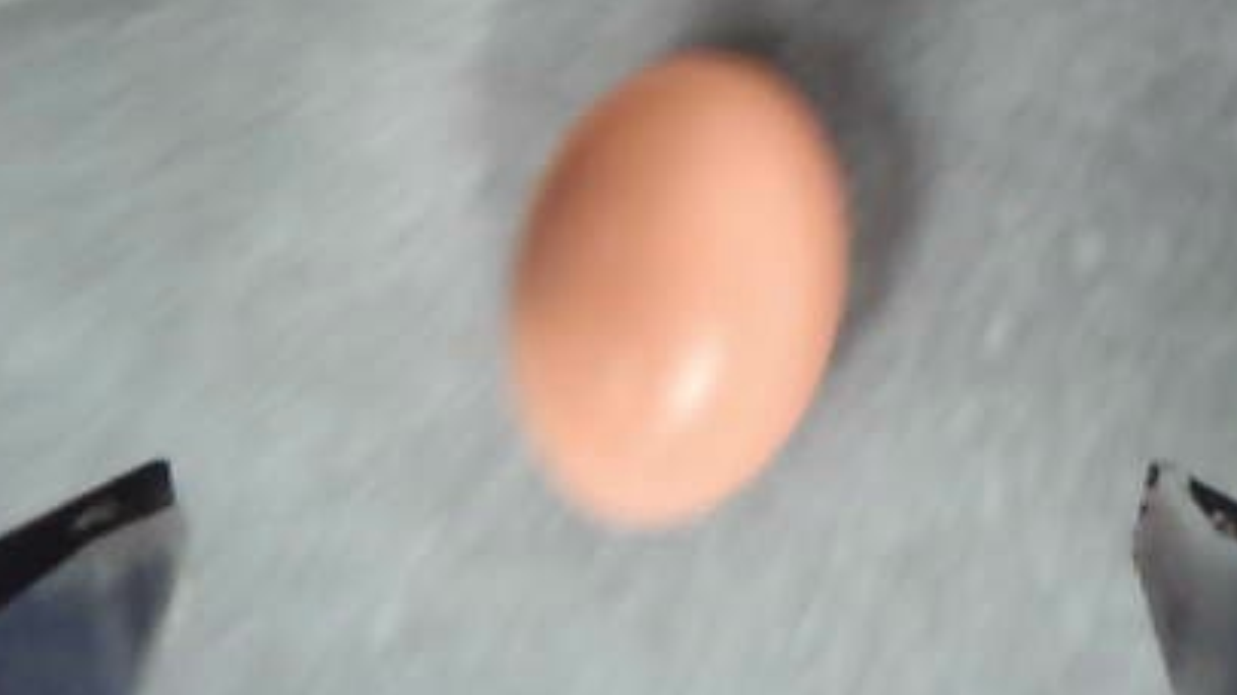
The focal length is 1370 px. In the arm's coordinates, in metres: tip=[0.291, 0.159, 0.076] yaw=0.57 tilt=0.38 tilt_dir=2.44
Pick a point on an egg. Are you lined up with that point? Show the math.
Egg: pixel (680, 260)
Spot straight below the gripper: (696, 442)
Gap right in the picture: about -0.002 m
Gap up in the picture: about 0.023 m
Picture right, in the arm's axes = (cos(yaw), sin(yaw)) = (cos(0.57), sin(0.57)) = (0.842, 0.540)
Picture up, in the arm's axes = (-sin(yaw), cos(yaw)) = (-0.540, 0.842)
Move = gap right * picture right + gap up * picture up = -0.002 * (0.842, 0.540) + 0.023 * (-0.540, 0.842) = (-0.014, 0.018) m
New position = tip + move = (0.291, 0.159) + (-0.014, 0.018) = (0.277, 0.177) m
Length of the move = sqrt((-0.014)^2 + 0.018^2) = 0.023 m
Lined up (within 0.02 m)? 0.023 >= 0.02, so no
